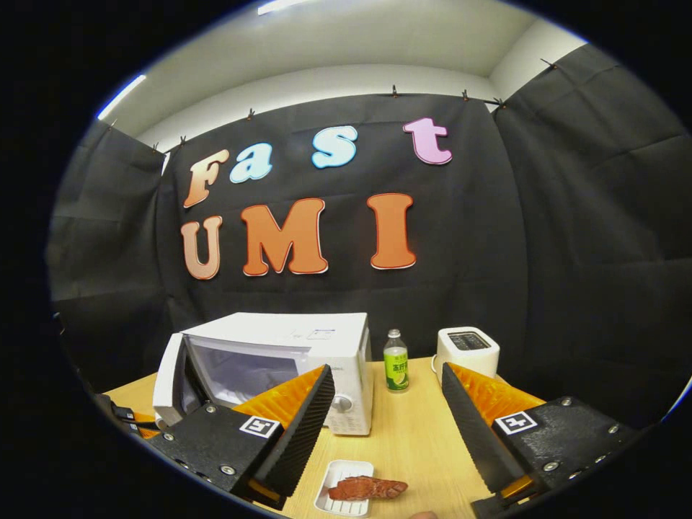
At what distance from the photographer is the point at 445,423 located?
337 mm

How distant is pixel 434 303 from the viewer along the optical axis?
2.546ft

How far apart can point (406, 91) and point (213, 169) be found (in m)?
1.078

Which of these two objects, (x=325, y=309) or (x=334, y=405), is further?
(x=325, y=309)

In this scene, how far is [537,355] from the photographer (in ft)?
1.978

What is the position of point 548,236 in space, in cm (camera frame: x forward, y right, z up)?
(61.2, 74.6, 10.5)

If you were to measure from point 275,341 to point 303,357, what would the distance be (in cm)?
6.9

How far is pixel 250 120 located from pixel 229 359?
120.5 centimetres

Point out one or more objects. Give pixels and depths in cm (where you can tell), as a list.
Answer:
- door (169, 380)
- green bottle (396, 370): 51.1 cm
- small white tray (334, 505)
- white microwave (311, 332): 44.6 cm
- wooden table (419, 447)
- white toaster (468, 351): 41.2 cm

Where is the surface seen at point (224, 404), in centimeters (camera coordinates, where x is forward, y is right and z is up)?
(40.2, -32.0, -38.8)

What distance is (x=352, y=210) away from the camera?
0.829m

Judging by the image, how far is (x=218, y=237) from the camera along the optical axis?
3.032 feet

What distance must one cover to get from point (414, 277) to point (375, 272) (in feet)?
0.460

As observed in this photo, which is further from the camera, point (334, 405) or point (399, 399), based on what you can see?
point (399, 399)

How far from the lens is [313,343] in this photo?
380 millimetres

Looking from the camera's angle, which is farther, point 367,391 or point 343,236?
point 343,236

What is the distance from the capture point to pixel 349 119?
2.796 feet

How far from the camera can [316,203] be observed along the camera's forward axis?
84.5cm
